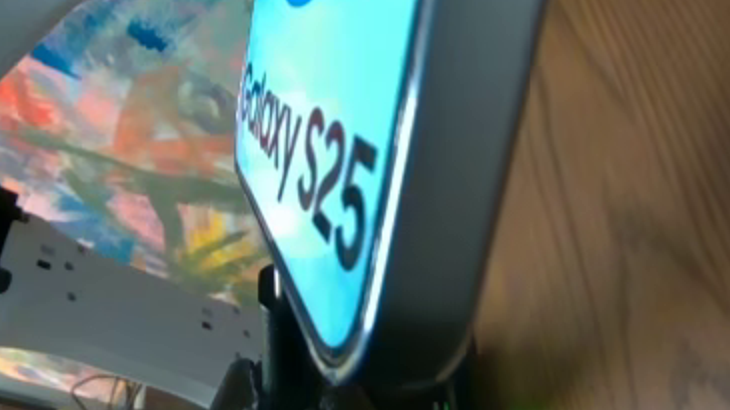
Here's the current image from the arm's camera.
1. What's the spatial distance between the spot at (187, 91) and the spot at (55, 409) in mm? Roughly is fine. Digits only.
937
2. Estimate the distance between the camera and the spot at (205, 237). In mm, please. Roughly is fine. Digits only.
1265
3. Along the viewing direction, how far away is the spot at (161, 187) in mm? Roughly is fine. Digits only.
1132
